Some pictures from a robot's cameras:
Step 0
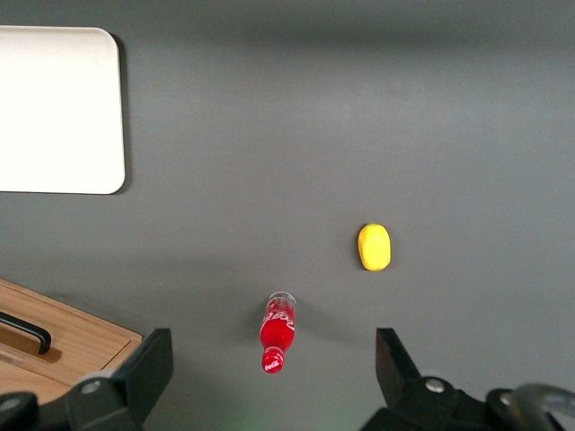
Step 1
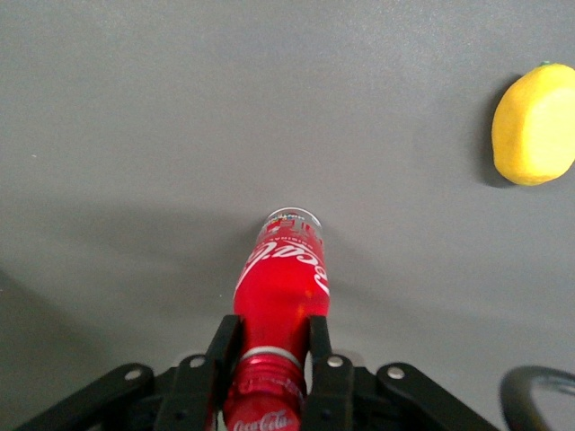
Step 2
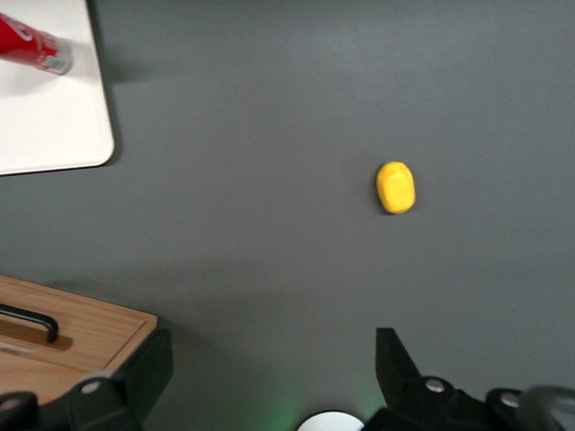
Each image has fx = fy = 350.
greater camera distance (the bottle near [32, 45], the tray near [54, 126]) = the tray
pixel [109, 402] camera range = 0.089 m
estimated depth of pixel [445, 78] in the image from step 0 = 0.562 m
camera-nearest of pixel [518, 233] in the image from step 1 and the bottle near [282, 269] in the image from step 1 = the bottle near [282, 269] in the image from step 1
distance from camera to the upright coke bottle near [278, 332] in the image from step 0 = 0.506 m
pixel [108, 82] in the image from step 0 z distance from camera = 0.568 m
